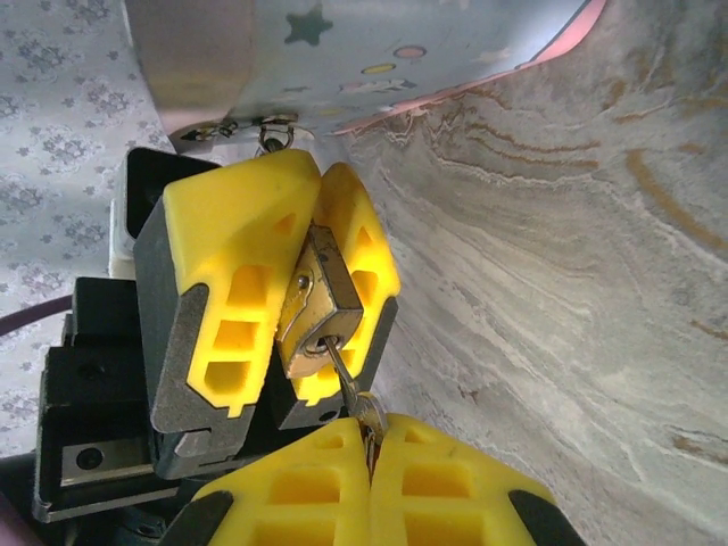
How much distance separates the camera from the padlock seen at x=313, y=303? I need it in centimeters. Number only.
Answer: 10.2
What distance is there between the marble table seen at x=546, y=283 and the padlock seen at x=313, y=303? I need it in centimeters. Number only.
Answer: 5.3
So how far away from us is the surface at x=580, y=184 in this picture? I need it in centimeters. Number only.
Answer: 8.7
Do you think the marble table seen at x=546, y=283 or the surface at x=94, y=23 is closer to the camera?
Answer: marble table seen at x=546, y=283
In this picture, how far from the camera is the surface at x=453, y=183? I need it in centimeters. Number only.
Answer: 13.0
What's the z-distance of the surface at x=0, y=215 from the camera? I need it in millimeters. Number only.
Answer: 574
